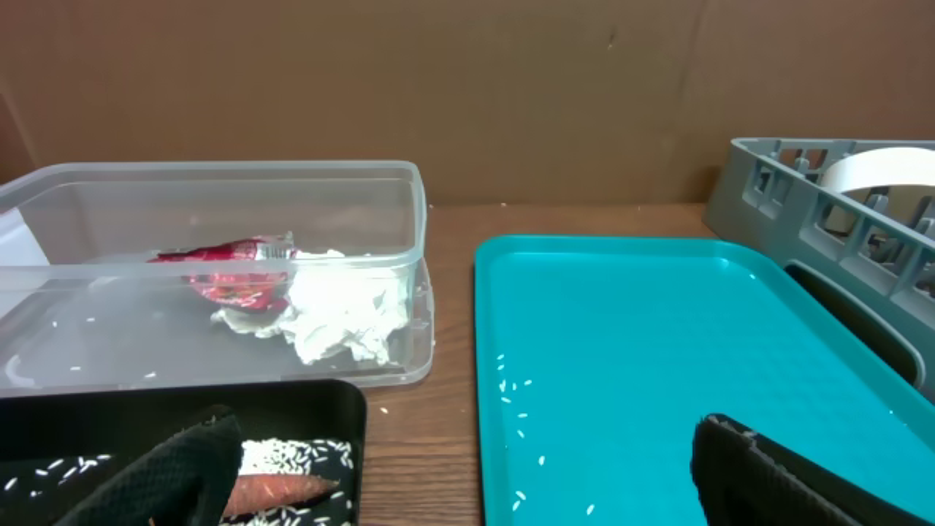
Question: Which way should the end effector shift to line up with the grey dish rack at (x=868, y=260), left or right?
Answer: Confirmed: right.

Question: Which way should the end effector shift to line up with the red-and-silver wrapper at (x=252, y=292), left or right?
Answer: Confirmed: left.

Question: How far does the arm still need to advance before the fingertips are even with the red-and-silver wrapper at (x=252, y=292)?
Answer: 195 mm forward.

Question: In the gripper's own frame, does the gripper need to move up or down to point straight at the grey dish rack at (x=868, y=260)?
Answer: Go down.

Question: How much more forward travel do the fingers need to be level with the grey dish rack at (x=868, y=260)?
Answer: 277 mm or so.

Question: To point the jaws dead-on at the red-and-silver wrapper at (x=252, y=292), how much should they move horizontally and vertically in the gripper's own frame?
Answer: Move 140 mm left and 78 mm down.

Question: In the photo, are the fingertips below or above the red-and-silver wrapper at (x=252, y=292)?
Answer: The fingertips appear below the red-and-silver wrapper at (x=252, y=292) in the photo.

